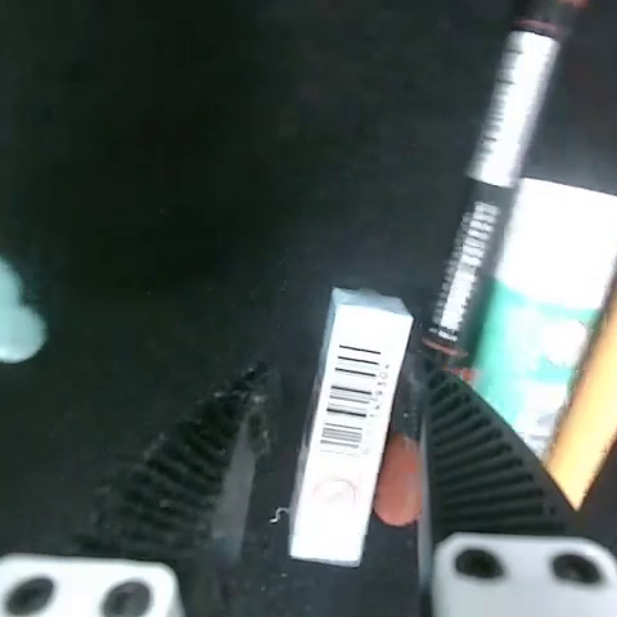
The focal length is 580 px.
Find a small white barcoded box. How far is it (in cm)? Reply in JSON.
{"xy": [350, 424], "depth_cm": 12.3}
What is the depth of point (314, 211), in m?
0.124
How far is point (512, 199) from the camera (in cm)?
12.0
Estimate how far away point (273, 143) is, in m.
0.120
